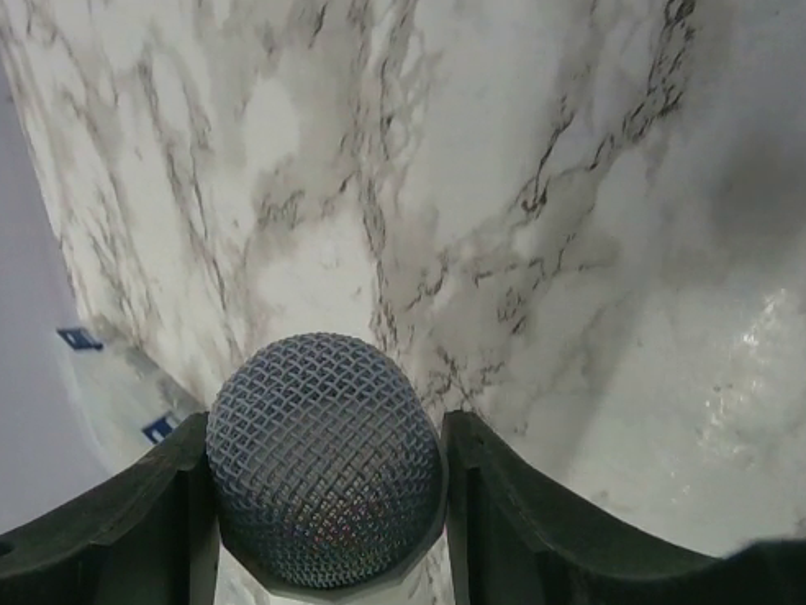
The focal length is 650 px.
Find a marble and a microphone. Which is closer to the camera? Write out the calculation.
Marble: pixel (579, 177), depth ≈ 16.7 cm
Microphone: pixel (326, 463), depth ≈ 10.6 cm
Depths: 10.6 < 16.7
Closer to the camera: microphone
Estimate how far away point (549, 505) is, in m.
0.09
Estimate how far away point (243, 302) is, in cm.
32.8
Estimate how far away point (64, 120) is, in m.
0.39
